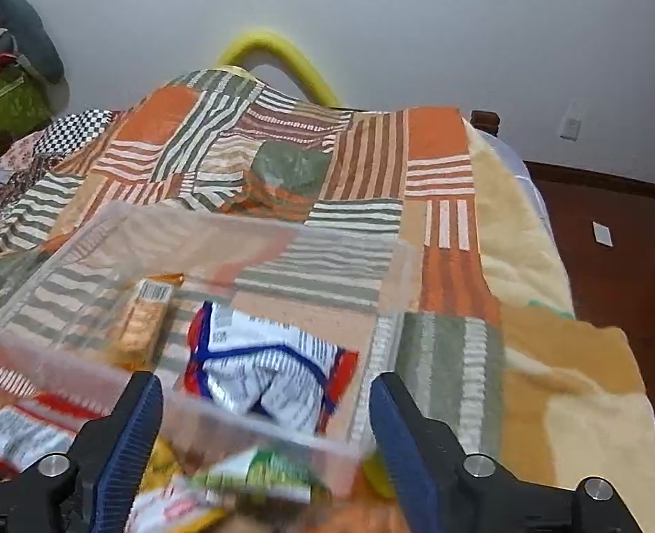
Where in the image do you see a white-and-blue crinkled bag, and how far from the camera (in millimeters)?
(269, 366), 239 millimeters

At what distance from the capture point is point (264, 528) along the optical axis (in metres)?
0.181

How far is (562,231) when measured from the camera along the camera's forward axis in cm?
142.9

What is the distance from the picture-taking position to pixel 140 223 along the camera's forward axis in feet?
1.117

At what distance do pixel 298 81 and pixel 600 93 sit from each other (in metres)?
1.254

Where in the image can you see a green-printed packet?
[269,470]

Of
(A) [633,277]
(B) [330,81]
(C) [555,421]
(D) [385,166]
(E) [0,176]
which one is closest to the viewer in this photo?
(C) [555,421]

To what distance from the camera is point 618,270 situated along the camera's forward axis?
127.9cm

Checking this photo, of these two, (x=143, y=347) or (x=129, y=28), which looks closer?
(x=143, y=347)

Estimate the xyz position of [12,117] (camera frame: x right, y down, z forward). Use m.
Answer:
(-1.212, -0.611, 1.290)

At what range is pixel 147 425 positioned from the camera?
9.5 centimetres

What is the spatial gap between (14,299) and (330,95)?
4.656 ft

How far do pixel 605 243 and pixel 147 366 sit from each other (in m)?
1.634

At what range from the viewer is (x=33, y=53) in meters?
1.276

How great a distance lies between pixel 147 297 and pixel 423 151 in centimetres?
49.6

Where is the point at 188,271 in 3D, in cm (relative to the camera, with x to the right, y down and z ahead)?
(-12.4, 0.4, 37.2)

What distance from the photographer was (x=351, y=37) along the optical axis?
140.5cm

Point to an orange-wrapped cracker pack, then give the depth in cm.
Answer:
[144, 319], 29.7 cm

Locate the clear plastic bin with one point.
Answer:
(386, 297)

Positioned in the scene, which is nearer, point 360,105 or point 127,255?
point 127,255

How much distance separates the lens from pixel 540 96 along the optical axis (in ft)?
4.852
